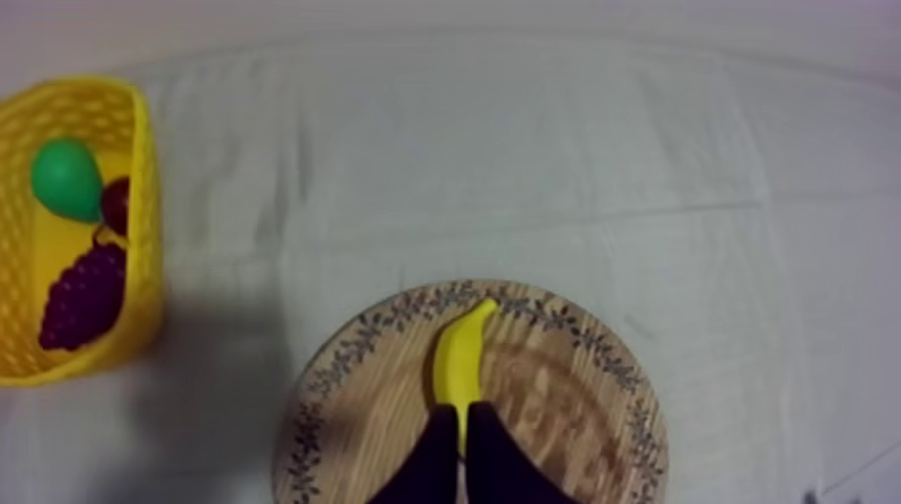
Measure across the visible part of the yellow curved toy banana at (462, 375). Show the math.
Actual size ~ 3.9 cm
Edge pixels: (432, 370), (479, 379)
Apparent size = sqrt((479 - 432)**2 + (379 - 370)**2) = 48 px
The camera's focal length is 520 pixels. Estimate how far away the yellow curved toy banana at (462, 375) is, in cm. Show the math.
Depth = focal length * actual size / apparent size = 520 * 3.9 / 48 = 42.2 cm
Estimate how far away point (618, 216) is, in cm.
49.4
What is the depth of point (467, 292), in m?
0.439
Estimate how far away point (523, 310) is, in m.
0.437
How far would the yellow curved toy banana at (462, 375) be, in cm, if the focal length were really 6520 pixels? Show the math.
Depth = focal length * actual size / apparent size = 6520 * 3.9 / 48 = 529.8 cm
